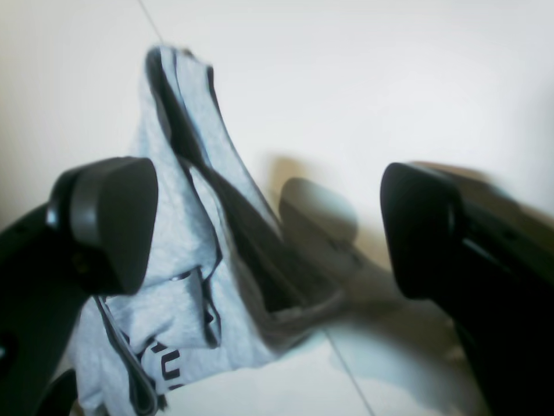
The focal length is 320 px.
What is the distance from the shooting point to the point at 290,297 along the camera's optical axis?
0.136 meters

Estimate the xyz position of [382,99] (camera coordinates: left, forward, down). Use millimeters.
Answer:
(-41, 126, -42)

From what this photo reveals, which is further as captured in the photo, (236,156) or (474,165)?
(236,156)

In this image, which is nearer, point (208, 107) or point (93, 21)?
point (208, 107)

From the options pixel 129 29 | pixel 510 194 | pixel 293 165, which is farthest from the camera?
pixel 129 29

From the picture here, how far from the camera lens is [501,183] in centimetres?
10.5

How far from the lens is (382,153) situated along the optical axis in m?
0.129

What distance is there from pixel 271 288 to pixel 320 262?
0.025 metres

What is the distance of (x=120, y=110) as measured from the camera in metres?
0.273

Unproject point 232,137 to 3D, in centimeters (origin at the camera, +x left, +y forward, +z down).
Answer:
(2.6, 18.4, -4.1)

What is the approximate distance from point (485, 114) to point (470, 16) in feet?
0.104

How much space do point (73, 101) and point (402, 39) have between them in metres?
0.355

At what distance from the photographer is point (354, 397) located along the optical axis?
157 millimetres

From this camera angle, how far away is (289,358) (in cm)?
18.1

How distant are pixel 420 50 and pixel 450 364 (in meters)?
0.117

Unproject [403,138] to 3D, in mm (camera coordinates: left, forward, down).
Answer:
(-48, 123, -27)

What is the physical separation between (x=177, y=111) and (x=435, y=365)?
17.0cm

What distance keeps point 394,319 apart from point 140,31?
0.831 ft

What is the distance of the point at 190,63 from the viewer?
0.621ft

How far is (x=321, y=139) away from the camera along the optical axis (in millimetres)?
147

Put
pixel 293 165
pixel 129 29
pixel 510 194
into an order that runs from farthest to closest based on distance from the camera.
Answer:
pixel 129 29
pixel 293 165
pixel 510 194

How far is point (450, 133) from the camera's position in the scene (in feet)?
0.370

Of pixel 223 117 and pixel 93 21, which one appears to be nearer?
pixel 223 117
